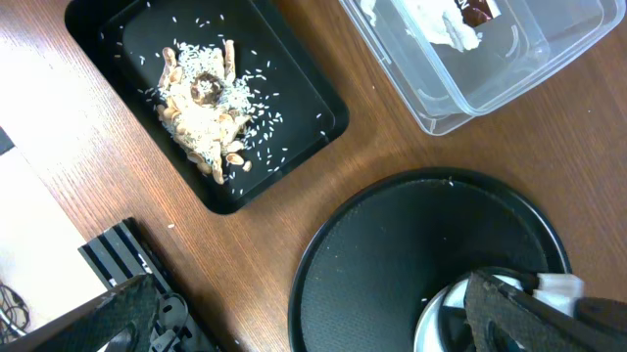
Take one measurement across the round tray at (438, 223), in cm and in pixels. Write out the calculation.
Physical size ≈ 33.1 cm
Opposite edges: (288, 319), (527, 200)
Apparent size = √((527 − 288)² + (319 − 200)²) = 267 px
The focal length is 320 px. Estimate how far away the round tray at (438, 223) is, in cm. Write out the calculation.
Depth = focal length × physical size / apparent size = 320 × 33.1 / 267 = 39.7 cm
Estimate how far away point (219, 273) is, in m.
0.39
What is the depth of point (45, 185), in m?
0.37
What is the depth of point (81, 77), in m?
0.36
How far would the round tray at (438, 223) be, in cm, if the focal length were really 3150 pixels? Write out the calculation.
Depth = focal length × physical size / apparent size = 3150 × 33.1 / 267 = 390.5 cm
